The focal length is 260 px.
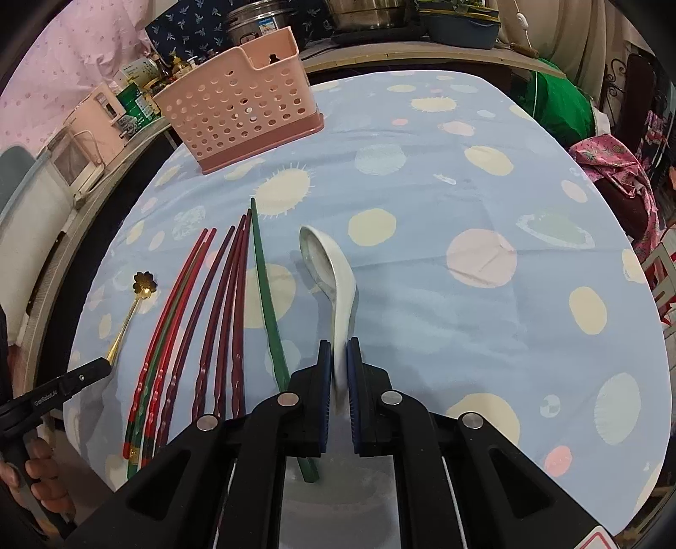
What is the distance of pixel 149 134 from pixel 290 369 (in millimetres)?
651

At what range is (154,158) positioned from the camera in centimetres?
52.7

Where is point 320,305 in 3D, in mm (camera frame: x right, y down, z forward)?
(-12, 14, 164)

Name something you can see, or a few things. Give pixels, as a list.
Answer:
- white ceramic spoon (334, 275)
- bottles (166, 70)

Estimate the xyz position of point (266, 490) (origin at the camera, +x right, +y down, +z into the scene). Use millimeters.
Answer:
(-15, 42, 40)

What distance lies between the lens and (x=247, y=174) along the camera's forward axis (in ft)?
0.881

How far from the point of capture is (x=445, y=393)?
11.9cm

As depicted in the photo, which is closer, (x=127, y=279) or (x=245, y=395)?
(x=245, y=395)

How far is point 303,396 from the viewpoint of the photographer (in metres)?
0.076

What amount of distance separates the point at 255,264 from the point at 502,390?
0.616 feet

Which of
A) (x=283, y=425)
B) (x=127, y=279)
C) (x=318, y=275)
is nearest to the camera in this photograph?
(x=283, y=425)

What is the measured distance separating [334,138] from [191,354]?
0.841 ft

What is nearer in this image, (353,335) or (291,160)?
(353,335)

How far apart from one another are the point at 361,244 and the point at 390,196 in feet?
0.166

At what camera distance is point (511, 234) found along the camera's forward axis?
0.499 ft

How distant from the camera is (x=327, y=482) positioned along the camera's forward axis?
0.359 ft

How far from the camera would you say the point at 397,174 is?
206 millimetres

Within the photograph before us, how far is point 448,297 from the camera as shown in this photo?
144mm
